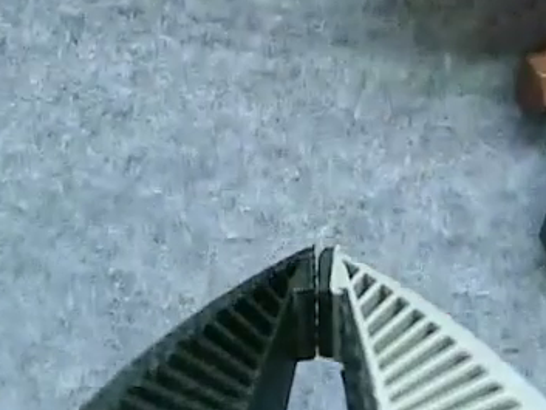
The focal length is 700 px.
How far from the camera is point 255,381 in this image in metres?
0.098

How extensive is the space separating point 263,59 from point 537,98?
64mm

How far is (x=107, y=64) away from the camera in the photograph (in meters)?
0.169

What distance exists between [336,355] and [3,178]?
92 mm

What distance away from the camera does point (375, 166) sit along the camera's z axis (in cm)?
16.3

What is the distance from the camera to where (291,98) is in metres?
0.166

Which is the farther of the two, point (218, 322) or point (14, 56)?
point (14, 56)

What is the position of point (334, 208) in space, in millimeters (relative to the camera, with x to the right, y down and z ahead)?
(14, 1, 162)

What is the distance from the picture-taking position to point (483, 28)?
0.165 meters

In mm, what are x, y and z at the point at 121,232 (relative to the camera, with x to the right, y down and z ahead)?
(-34, 6, 164)

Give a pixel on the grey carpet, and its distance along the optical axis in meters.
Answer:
[87, 102], 0.168 meters

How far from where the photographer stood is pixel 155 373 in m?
0.098

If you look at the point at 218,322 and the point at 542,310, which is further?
the point at 542,310

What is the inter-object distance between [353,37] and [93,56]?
6.2 centimetres

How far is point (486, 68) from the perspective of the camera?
16.4cm

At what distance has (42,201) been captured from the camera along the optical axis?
0.544ft
